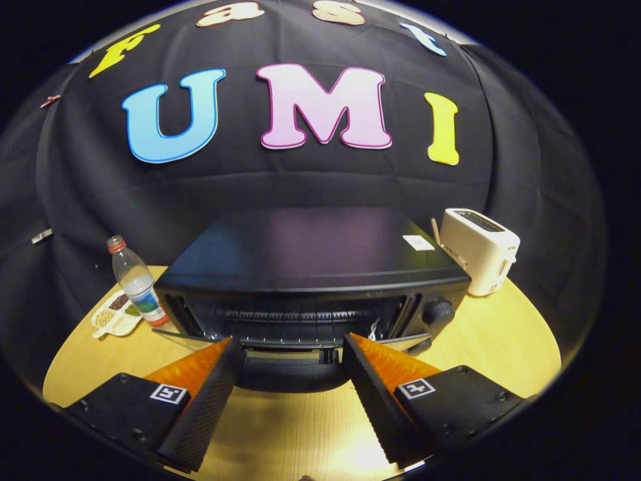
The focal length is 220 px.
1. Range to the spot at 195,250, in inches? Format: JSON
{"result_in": 9.0}
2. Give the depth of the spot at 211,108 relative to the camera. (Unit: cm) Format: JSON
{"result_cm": 37.9}
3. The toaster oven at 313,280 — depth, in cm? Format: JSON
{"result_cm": 18.6}
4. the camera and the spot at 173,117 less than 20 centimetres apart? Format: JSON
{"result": false}
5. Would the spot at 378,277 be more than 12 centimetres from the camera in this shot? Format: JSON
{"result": true}
